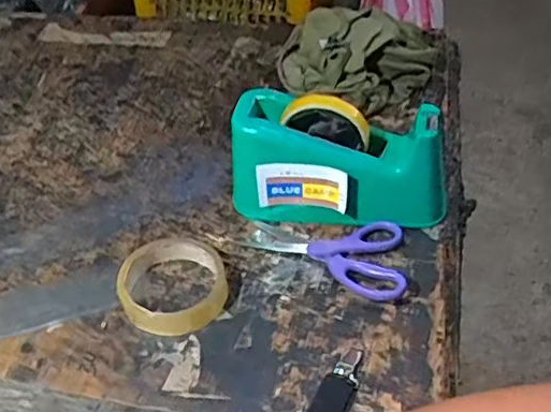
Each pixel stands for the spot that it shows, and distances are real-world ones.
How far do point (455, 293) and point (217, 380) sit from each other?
0.23 m

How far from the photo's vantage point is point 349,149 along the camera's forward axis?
1.869ft

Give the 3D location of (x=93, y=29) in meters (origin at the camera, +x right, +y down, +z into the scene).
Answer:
(-0.234, -0.228, 0.882)

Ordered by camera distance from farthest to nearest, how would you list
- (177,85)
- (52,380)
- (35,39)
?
(35,39) → (177,85) → (52,380)

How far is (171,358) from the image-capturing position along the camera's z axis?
0.54 metres

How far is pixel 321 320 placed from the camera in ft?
1.80

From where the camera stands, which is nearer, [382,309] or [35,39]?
[382,309]

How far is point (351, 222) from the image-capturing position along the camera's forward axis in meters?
0.62

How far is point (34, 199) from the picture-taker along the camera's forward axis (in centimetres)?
67.3

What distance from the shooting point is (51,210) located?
0.66 m

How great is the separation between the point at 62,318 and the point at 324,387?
0.24m

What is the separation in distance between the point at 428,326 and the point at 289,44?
0.37 meters

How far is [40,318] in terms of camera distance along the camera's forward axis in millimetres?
577

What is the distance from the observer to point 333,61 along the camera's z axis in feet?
2.25

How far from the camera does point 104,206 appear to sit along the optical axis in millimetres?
665

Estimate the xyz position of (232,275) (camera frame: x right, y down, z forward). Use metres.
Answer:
(-0.038, 0.063, 0.591)

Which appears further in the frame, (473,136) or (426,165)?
(473,136)

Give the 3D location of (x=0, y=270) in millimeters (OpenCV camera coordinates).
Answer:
(-251, 60, 613)

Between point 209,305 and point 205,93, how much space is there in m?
0.30

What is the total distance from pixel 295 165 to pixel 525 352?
3.294 ft

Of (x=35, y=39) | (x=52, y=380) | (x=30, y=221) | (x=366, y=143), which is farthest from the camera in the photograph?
(x=35, y=39)

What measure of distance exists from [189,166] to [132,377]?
0.25 meters

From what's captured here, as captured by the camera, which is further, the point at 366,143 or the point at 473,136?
the point at 473,136
